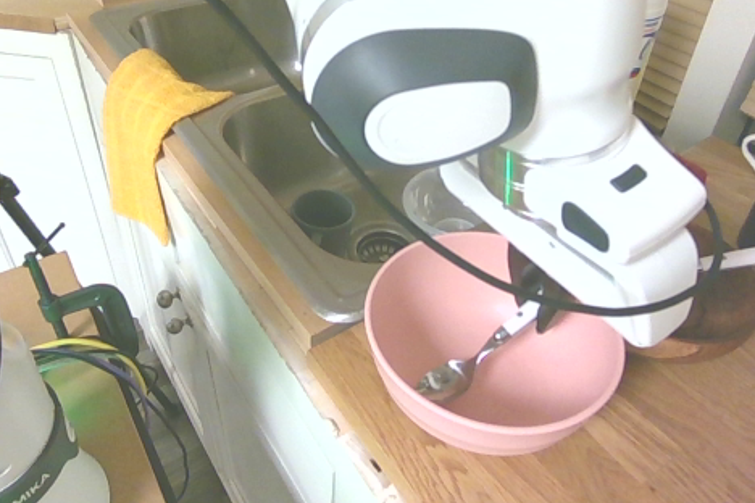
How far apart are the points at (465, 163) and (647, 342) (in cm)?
16.7
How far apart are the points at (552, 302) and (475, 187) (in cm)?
9.9
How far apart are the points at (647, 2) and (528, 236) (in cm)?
17.8
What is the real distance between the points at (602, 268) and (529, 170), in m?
0.079
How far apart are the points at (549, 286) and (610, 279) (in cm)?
8.0
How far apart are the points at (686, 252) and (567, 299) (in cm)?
13.6
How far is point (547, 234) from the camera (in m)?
0.401
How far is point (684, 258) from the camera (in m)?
0.342
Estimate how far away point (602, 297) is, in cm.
37.8
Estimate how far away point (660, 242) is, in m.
0.328
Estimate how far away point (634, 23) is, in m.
0.294
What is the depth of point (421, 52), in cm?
27.7
